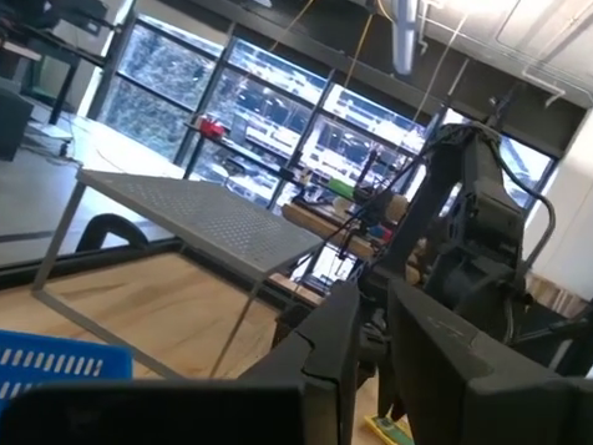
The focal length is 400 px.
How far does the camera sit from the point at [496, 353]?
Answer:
The camera is 6.2 centimeters from the point at [496, 353].
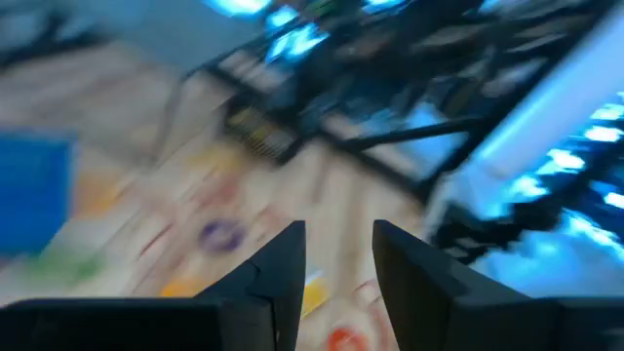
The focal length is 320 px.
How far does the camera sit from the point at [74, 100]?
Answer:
The camera is 44.8 centimeters from the point at [74, 100].
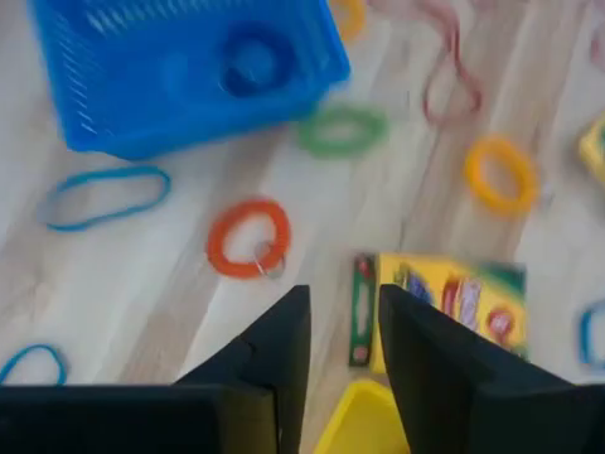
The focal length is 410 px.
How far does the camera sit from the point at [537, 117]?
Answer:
The camera is 29.0 centimeters from the point at [537, 117].
